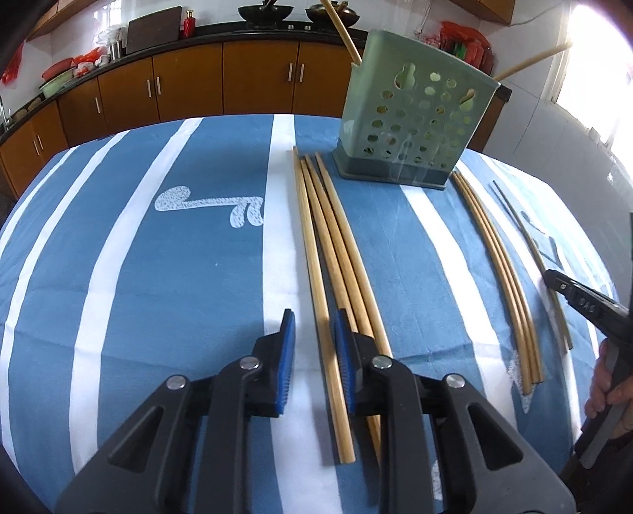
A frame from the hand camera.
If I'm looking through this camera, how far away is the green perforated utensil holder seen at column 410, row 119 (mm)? 168 mm.
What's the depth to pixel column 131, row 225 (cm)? Estimated at 14.8 cm.
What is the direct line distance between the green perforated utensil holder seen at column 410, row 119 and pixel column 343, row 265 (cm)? About 13.7 cm apart.
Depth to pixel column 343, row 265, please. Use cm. I'd say 14.7 cm.
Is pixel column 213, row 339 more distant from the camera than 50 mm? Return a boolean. true
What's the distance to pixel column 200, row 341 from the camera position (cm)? It's about 11.0 cm away.
